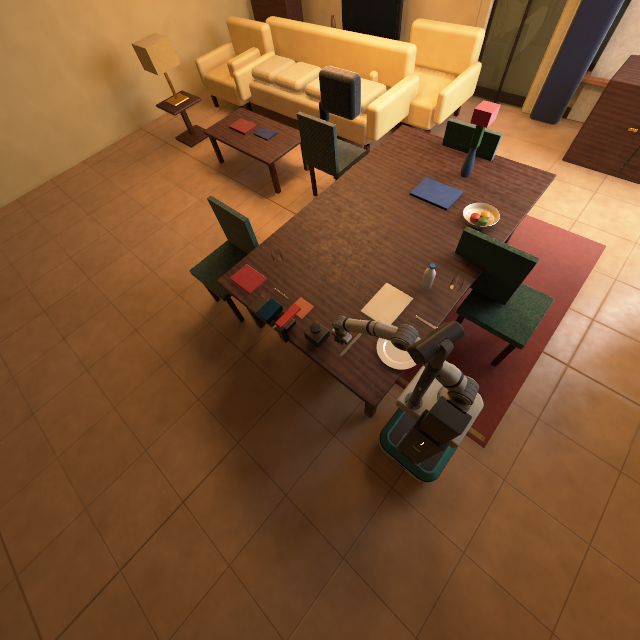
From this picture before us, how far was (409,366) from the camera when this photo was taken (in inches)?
71.74

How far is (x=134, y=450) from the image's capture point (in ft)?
8.270

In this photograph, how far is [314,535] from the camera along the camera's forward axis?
82.65 inches

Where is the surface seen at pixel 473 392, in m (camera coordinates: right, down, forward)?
(0.692, 0.327, 1.376)

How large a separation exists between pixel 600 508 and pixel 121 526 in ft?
10.933

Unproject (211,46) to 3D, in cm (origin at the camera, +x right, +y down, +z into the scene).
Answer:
(-192.1, -484.2, 540.0)

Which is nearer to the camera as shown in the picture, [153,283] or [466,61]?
[153,283]

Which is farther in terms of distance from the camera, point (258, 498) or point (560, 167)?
point (560, 167)

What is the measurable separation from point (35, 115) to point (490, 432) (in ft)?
22.039

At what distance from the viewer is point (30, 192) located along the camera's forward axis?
15.152 feet

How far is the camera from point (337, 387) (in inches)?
102.41

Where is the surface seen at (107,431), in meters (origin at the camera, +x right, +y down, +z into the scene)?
(-1.830, 0.960, 2.626)

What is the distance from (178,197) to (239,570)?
4.201m

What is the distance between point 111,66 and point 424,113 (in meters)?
4.655

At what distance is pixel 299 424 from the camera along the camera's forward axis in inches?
97.71

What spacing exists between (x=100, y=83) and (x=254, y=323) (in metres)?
4.724

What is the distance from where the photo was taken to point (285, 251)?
2.418 metres

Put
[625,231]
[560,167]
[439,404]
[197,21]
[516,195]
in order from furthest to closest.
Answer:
1. [197,21]
2. [560,167]
3. [625,231]
4. [516,195]
5. [439,404]

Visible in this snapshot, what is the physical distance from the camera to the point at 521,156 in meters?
3.823

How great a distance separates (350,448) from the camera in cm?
235.1

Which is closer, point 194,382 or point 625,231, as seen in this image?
point 194,382

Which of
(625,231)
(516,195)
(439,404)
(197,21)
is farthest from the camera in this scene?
(197,21)

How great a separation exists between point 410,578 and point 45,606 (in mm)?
2453
